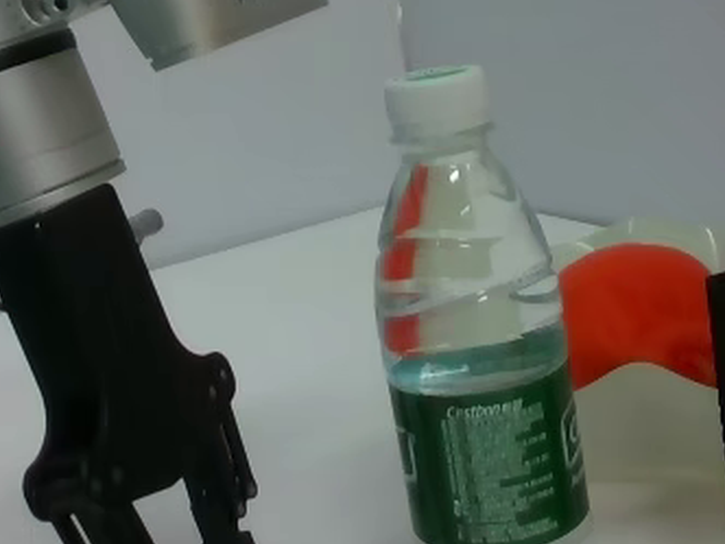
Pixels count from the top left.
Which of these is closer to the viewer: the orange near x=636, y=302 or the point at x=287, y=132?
orange near x=636, y=302
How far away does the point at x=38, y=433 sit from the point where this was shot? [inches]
27.3
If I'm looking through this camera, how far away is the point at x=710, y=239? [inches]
25.3
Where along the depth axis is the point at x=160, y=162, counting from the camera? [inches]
38.6
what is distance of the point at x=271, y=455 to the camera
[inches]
24.2
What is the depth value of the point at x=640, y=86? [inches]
32.3
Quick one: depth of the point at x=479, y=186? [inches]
16.0
